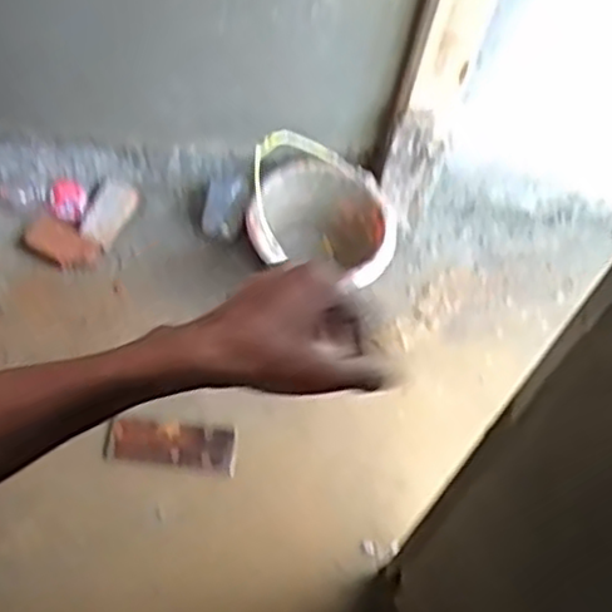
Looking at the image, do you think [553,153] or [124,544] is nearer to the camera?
[124,544]

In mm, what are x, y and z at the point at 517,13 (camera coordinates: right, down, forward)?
(403, -565, 1703)

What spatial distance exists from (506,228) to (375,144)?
425 millimetres

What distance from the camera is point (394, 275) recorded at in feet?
6.631

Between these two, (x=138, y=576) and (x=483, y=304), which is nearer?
(x=138, y=576)

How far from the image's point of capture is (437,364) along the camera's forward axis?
1.928 meters

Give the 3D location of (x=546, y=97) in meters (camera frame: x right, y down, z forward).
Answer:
(0.509, -0.446, 1.889)

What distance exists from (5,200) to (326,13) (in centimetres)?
84.9

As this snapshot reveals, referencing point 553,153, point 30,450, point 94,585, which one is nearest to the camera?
point 30,450

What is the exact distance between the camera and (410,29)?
1.687 m

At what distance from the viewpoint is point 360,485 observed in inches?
66.97

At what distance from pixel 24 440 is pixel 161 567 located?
121.8 cm

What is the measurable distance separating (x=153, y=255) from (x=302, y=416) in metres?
0.520

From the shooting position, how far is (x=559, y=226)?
2.118 metres

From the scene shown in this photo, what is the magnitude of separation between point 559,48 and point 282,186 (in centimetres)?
61.8

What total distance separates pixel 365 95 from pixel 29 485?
107.2 centimetres

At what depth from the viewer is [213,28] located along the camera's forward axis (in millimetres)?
1701

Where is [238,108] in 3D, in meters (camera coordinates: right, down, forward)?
(-0.151, -0.432, 1.844)

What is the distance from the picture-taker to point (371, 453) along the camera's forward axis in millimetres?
1774

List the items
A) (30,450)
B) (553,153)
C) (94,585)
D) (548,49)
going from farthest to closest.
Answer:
(553,153) > (548,49) > (94,585) > (30,450)

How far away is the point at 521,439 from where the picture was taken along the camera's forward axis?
0.871m

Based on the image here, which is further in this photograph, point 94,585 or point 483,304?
point 483,304

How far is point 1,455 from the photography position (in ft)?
1.415
